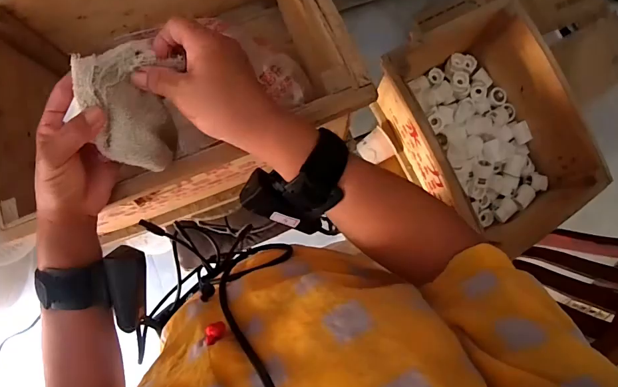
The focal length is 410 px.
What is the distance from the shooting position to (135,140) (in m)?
0.297

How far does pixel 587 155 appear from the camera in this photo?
647mm

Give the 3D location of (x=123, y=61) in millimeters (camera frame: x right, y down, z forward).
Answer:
(-144, -100, 284)

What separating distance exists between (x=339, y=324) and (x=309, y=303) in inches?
1.56

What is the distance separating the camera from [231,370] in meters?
0.250

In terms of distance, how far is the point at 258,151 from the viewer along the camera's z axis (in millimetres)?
295

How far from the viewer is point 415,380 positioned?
19.4 cm

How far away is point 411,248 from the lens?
0.316m

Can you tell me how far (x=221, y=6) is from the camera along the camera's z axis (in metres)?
0.600

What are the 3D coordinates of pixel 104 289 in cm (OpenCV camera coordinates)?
(-17.6, 9.0, 32.2)

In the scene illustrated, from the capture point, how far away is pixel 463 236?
12.86 inches

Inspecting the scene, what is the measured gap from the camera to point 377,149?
0.846m

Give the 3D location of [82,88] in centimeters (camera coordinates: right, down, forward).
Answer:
(-17.3, -7.6, 27.1)
